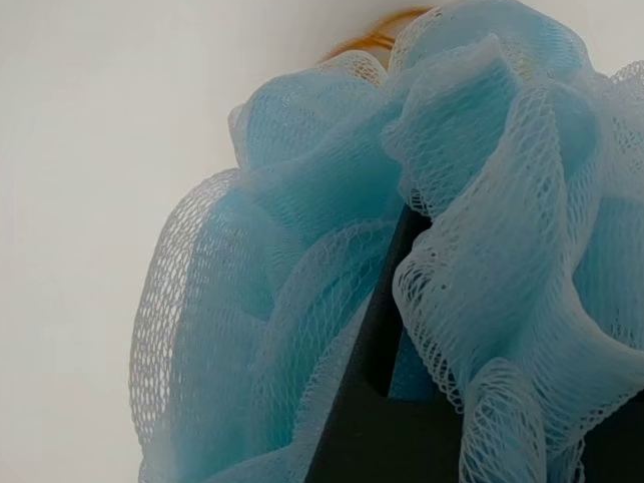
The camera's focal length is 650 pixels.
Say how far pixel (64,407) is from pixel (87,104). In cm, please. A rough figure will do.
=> approx 14 cm
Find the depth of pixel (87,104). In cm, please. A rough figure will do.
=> Looks like 32 cm.
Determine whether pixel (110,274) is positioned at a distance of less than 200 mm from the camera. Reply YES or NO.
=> NO
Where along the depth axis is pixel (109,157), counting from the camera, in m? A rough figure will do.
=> I'd estimate 0.31 m.
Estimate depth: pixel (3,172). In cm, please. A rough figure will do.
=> The depth is 32 cm.
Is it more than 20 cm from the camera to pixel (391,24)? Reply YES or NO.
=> YES
